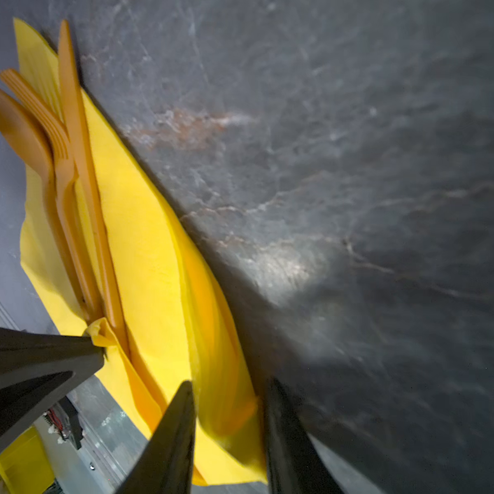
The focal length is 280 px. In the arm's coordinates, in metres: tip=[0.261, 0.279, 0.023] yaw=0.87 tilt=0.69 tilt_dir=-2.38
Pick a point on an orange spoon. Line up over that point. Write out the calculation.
Orange spoon: pixel (17, 126)
Where the gripper would land: (226, 396)
Offset right in the picture ≈ -0.128 m
Offset up in the picture ≈ 0.078 m
Picture right, in the arm's axes = (cos(yaw), sin(yaw)) = (cos(0.87), sin(0.87)) = (0.645, 0.764)
Picture up, in the arm's axes = (-sin(yaw), cos(yaw)) = (-0.764, 0.645)
Move = offset right * picture right + offset up * picture up = -0.128 * (0.645, 0.764) + 0.078 * (-0.764, 0.645) = (-0.142, -0.047) m
New position = tip + move = (0.261, 0.279) + (-0.142, -0.047) = (0.119, 0.232) m
Length of the move = sqrt((-0.142)^2 + (-0.047)^2) = 0.150 m
Lined up before the move (within 0.02 m)? 0.150 >= 0.02, so no
